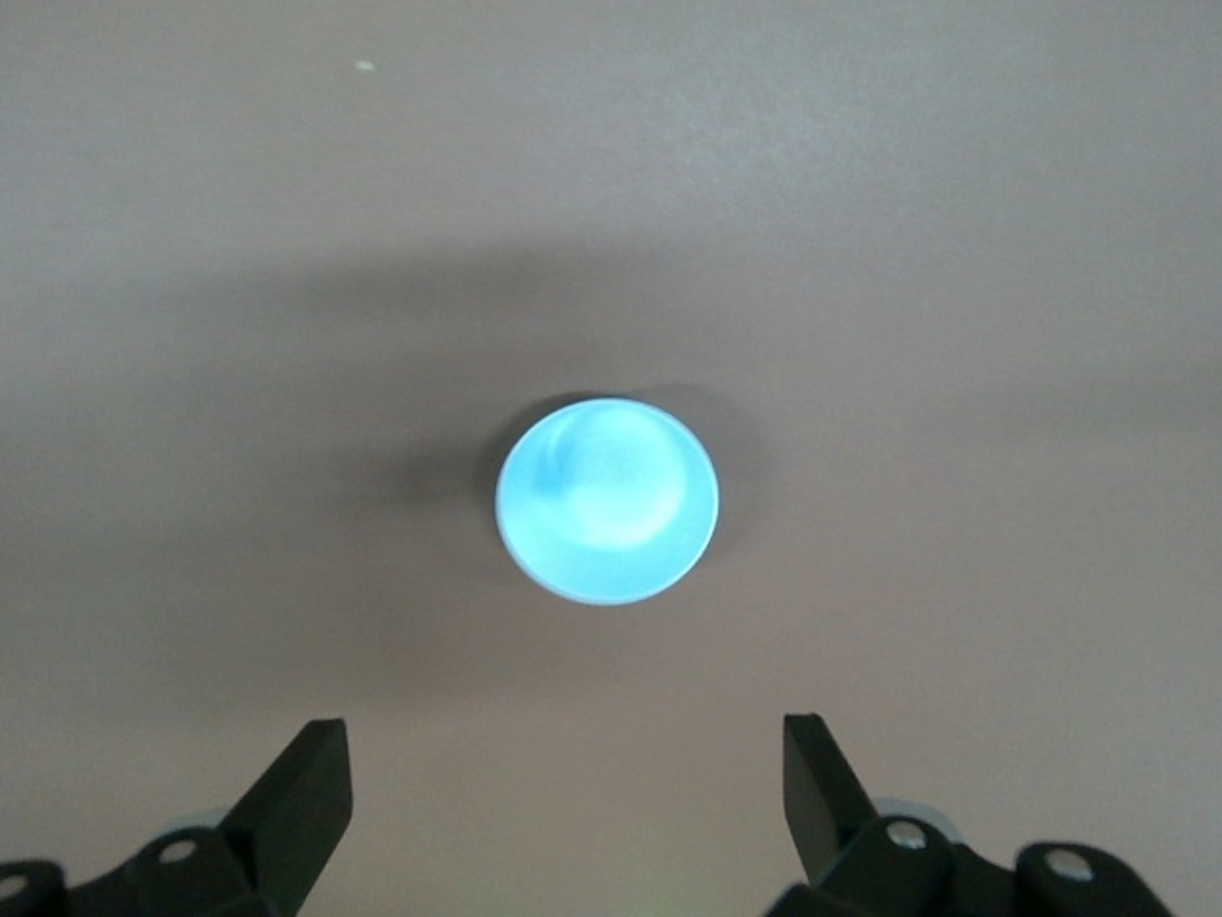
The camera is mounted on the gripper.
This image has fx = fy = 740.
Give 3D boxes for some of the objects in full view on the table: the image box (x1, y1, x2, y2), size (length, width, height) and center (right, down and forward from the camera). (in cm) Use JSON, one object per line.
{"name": "light blue bowl", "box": [496, 399, 720, 606], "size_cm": [12.3, 11.0, 3.4], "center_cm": [-0.2, 2.4, 43.2]}

